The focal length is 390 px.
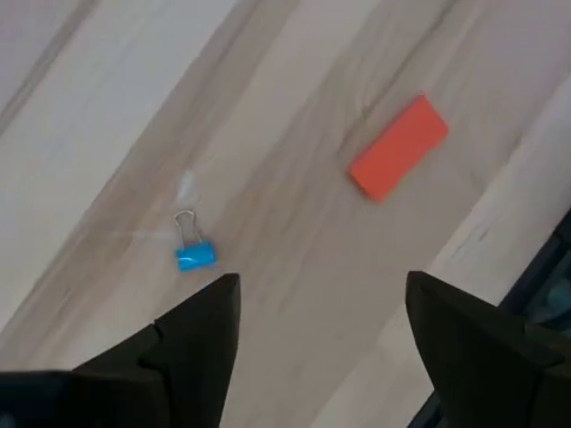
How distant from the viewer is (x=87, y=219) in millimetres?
156

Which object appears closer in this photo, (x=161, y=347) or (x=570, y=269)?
(x=161, y=347)

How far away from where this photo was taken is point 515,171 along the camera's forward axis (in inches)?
7.14

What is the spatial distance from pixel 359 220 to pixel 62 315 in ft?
0.436

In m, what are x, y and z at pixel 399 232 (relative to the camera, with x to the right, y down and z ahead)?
(0.052, 0.008, 0.176)

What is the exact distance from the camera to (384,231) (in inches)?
6.91

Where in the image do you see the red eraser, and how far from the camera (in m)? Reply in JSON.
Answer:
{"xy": [399, 145], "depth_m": 0.166}

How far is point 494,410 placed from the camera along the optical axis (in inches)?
2.70

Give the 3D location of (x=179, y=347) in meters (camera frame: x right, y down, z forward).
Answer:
(-0.018, 0.023, 0.065)

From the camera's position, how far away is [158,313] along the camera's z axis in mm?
165

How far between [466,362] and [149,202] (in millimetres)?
128

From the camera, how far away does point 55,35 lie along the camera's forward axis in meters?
0.146

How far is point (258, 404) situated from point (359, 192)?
0.355ft

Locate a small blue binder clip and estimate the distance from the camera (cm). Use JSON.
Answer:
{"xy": [193, 252], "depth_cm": 16.0}

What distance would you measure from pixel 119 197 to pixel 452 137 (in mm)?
148

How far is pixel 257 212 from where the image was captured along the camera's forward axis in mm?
166

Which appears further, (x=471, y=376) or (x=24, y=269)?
(x=24, y=269)

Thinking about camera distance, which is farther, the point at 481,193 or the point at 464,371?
the point at 481,193

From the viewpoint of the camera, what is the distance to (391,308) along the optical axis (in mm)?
180
